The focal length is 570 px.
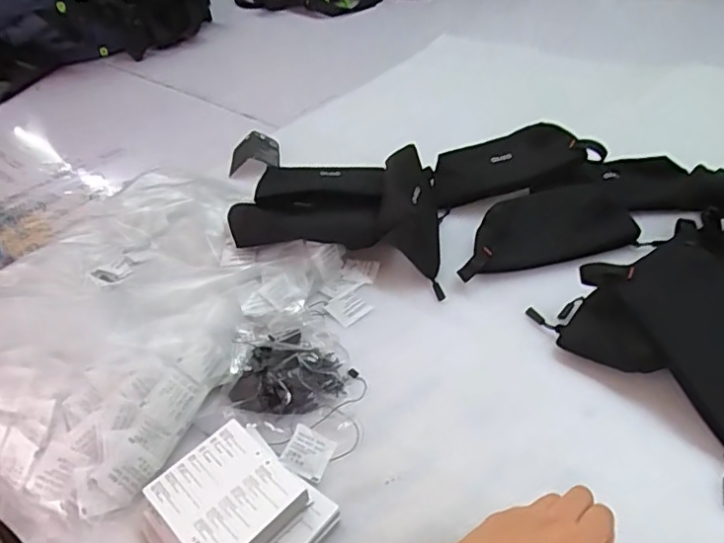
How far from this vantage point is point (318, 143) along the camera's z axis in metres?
1.051

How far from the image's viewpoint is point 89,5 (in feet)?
4.771

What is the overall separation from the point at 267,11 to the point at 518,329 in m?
1.591

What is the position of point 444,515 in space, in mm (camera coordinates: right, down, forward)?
(65, 191, 449)

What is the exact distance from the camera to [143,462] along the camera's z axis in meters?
0.488

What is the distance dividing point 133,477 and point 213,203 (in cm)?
37.3

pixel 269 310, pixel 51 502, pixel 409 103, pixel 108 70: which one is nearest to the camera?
pixel 51 502

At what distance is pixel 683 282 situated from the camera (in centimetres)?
52.4

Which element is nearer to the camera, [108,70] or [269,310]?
[269,310]

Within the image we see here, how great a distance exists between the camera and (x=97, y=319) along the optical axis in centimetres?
54.9

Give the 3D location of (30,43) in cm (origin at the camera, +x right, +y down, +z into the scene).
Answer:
(-82.0, -56.3, 141.8)

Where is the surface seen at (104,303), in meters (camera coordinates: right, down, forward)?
(-0.251, 0.031, 0.559)

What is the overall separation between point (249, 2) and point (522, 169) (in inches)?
59.51

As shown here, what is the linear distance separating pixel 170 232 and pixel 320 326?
0.288 m

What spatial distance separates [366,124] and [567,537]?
0.880m

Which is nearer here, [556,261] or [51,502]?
[51,502]

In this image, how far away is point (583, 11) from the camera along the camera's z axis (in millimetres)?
1415

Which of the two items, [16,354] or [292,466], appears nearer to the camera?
[292,466]

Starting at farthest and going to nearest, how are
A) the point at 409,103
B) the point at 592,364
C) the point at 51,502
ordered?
1. the point at 409,103
2. the point at 592,364
3. the point at 51,502

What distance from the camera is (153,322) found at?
561 millimetres

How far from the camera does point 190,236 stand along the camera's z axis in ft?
2.373

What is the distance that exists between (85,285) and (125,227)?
16.2 centimetres

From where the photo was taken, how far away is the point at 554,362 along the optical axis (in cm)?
55.2
